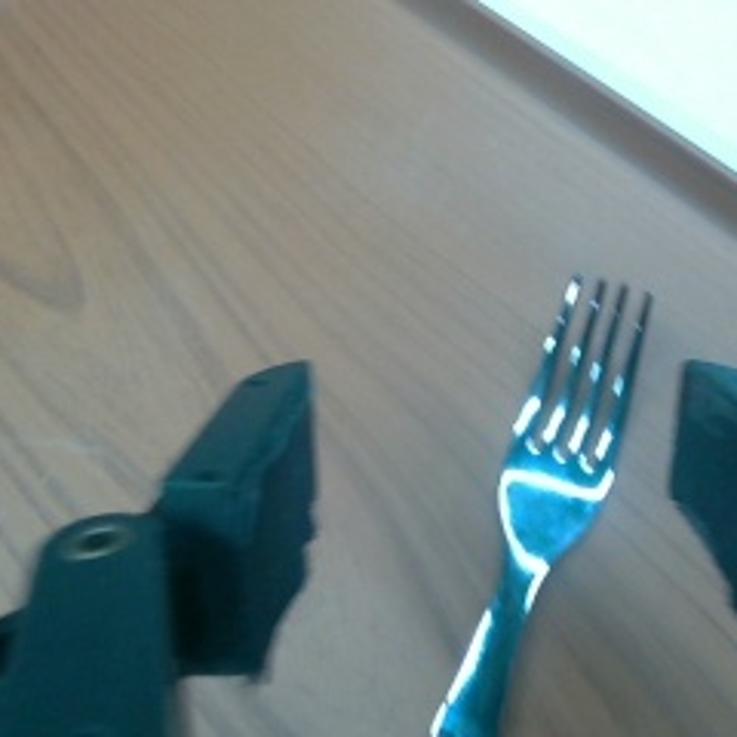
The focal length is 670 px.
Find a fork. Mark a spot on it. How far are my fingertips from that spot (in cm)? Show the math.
Where the fingertips would meet: at (487, 407), depth ≈ 11.2 cm
Fork: at (560, 471), depth ≈ 15.8 cm
Forward = object depth - fingertip depth = 15.8 - 11.2 = 4.6 cm
Right of the fingertips ≈ 2.1 cm
Down from the fingertips ≈ 1.8 cm
Total distance = sqrt(forward^2 + right^2 + down^2) = sqrt(4.6^2 + 2.1^2 + 1.8^2) = 5.4 cm
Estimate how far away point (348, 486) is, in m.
0.165
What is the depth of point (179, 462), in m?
0.072
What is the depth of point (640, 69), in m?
0.203
